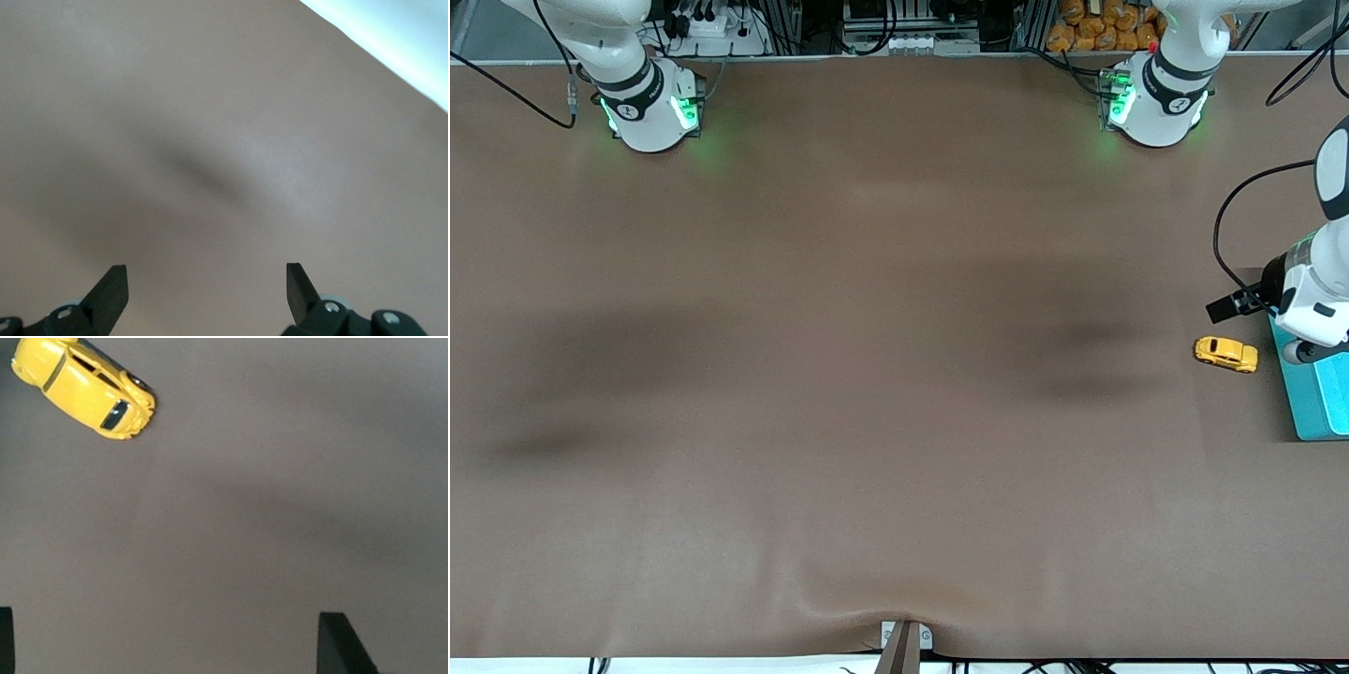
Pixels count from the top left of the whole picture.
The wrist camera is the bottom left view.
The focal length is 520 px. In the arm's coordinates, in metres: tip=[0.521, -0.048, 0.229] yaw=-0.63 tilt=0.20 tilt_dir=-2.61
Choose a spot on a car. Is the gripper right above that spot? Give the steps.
Car: pixel (83, 379)
Spot straight below the gripper: (210, 443)
Gap right in the image ≈ -0.083 m
Gap up in the image ≈ 0.053 m
Image right, in the arm's axes = (cos(yaw), sin(yaw)) = (cos(-0.63), sin(-0.63)) = (0.808, -0.589)
Image up, in the arm's axes = (-sin(yaw), cos(yaw)) = (0.589, 0.808)
Move = gap right × image right + gap up × image up = -0.083 × (0.808, -0.589) + 0.053 × (0.589, 0.808) = (-0.036, 0.092) m
New position = tip + move = (0.521, -0.048) + (-0.036, 0.092) = (0.485, 0.044) m
Length of the move = √((-0.036)² + 0.092²) = 0.099 m
Lined up (within 0.02 m)? 0.099 ≥ 0.02, so no
